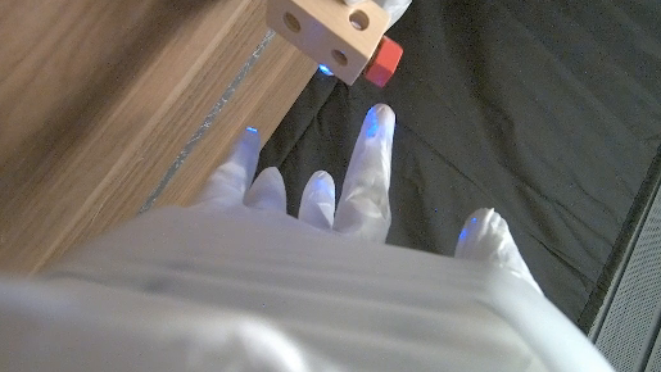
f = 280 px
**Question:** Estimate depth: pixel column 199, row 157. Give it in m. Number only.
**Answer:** 0.380

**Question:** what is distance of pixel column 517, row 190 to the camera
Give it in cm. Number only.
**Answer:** 66.1

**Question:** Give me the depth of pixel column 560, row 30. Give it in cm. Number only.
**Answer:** 70.5

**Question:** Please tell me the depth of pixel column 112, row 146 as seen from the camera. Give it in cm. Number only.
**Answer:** 23.6

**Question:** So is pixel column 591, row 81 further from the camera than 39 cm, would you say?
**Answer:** yes

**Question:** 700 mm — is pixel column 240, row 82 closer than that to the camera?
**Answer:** yes

